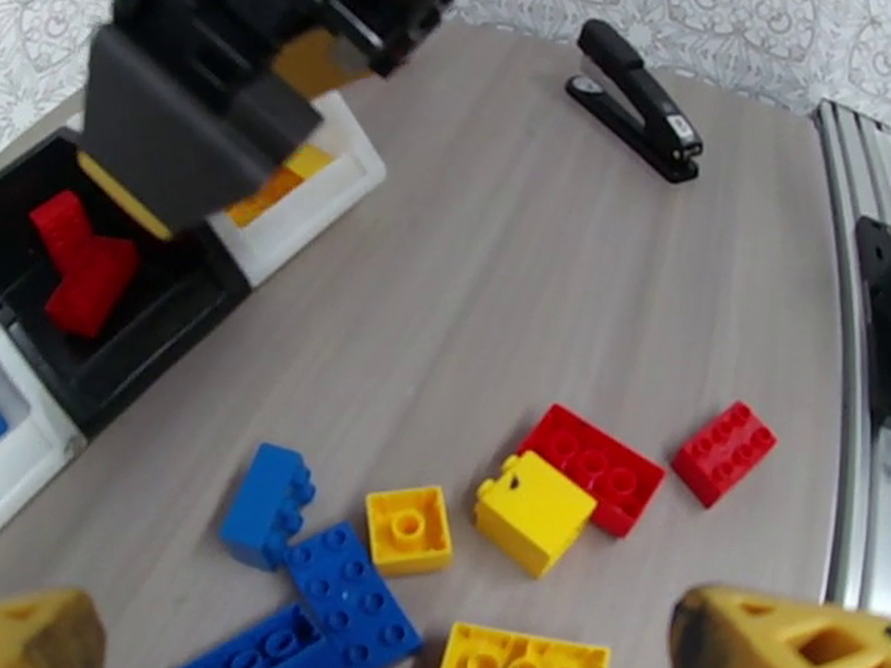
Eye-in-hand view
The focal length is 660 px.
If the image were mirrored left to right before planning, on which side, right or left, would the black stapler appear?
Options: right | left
left
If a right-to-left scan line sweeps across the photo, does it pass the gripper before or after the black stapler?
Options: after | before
after
